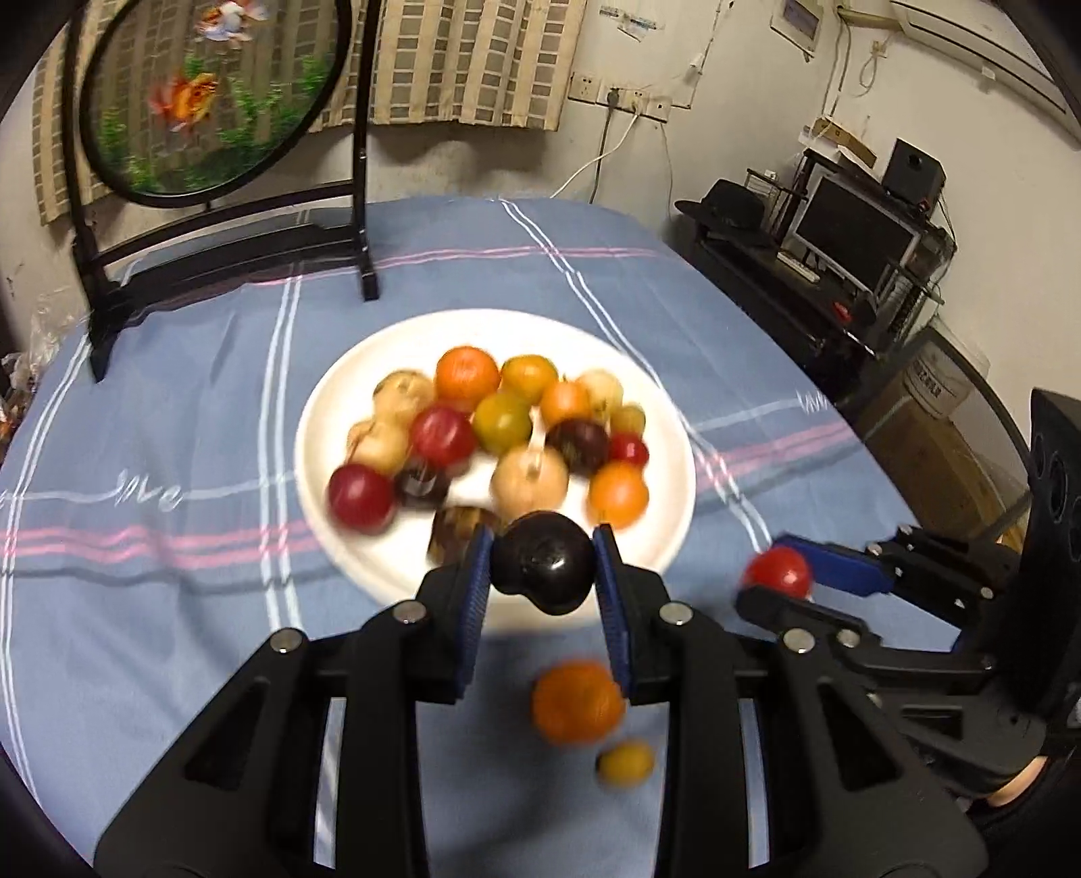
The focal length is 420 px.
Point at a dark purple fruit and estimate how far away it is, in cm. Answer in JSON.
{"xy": [541, 568], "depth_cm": 10.4}
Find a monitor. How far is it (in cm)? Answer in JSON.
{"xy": [852, 230], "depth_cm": 96.1}
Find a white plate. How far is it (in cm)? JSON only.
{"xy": [352, 379], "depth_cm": 26.9}
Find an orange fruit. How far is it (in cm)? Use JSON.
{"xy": [578, 703], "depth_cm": 15.7}
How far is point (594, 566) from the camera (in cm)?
11.1
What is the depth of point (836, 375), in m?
0.891
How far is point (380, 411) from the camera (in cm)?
25.0
